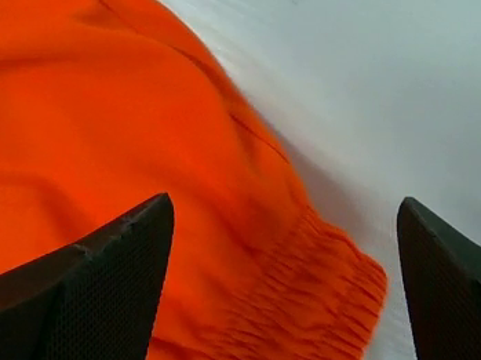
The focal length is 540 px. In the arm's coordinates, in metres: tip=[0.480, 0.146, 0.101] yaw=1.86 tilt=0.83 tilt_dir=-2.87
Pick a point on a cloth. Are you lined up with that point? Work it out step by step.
Cloth: pixel (31, 95)
Going straight down, the gripper lands at: (287, 183)
Error right in the picture ≈ -0.102 m
Error up in the picture ≈ 0.033 m
Picture right, in the arm's axes = (cos(yaw), sin(yaw)) = (cos(1.86), sin(1.86)) = (-0.285, 0.958)
Picture up, in the arm's axes = (-sin(yaw), cos(yaw)) = (-0.958, -0.285)
Move = error right × picture right + error up × picture up = -0.102 × (-0.285, 0.958) + 0.033 × (-0.958, -0.285) = (-0.003, -0.107) m
New position = tip + move = (0.480, 0.146) + (-0.003, -0.107) = (0.477, 0.039) m
Distance to move = √((-0.003)² + (-0.107)²) = 0.107 m
Lined up (within 0.02 m)? 0.107 ≥ 0.02, so no
